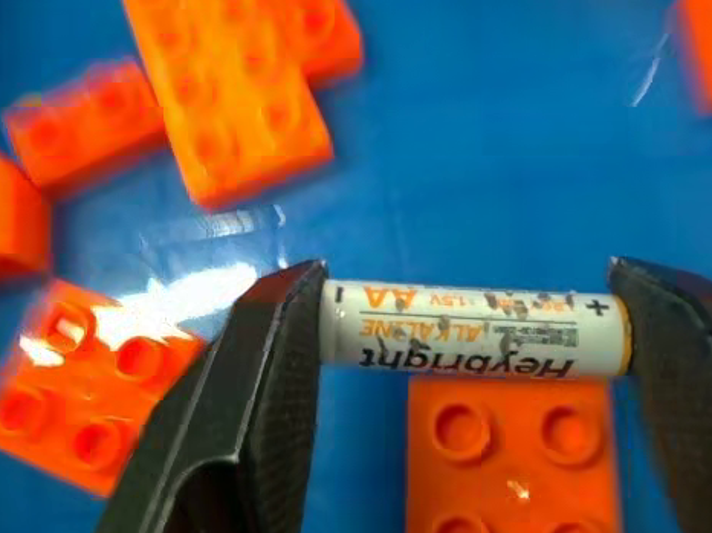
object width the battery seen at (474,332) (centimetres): 1.3
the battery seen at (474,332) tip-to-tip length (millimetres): 49
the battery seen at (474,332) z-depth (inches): 3.7
